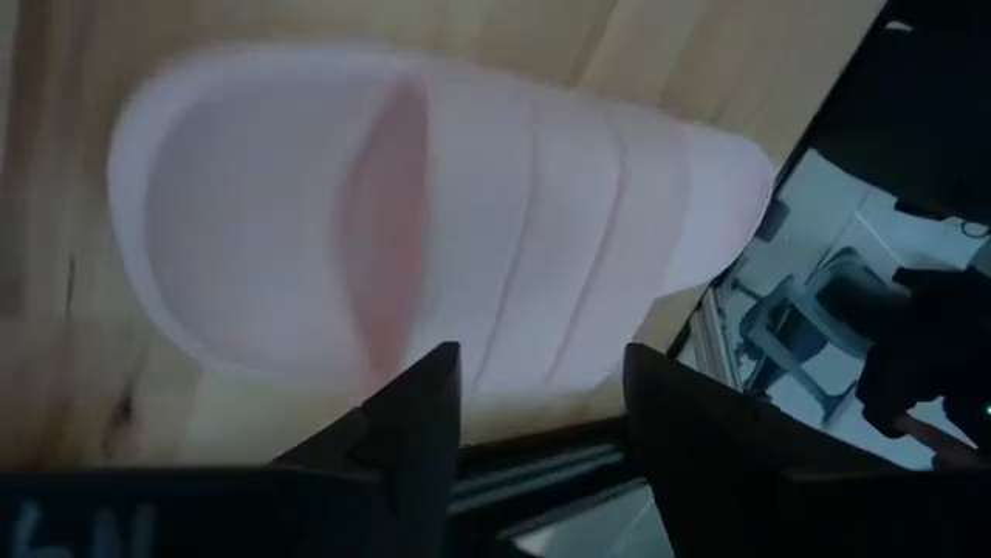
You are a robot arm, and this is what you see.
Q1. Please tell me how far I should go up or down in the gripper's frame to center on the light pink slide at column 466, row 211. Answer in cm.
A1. It's 3.1 centimetres up in the gripper's frame.

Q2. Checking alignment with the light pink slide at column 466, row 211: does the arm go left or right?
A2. That's left.

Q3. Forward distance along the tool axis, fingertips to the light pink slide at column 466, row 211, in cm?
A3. 1.9 centimetres or so.

